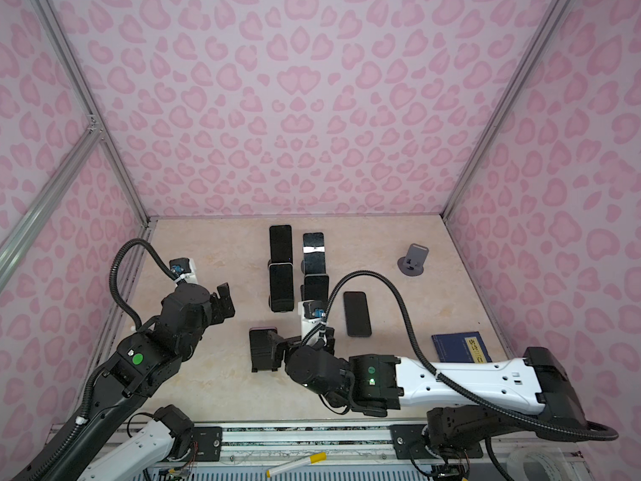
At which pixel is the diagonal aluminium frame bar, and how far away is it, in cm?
(91, 135), 89.2 cm
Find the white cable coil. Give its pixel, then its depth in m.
(555, 459), 0.689 m
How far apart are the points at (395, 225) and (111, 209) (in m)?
1.018
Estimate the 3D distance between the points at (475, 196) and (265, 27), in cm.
87.4
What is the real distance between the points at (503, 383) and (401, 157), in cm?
81.3
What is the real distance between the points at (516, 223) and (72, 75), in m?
1.295
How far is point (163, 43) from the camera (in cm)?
80.8
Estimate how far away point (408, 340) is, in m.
0.511
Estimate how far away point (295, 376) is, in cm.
49.6
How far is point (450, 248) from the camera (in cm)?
114.7
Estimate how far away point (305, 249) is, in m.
1.021
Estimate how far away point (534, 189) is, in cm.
85.7
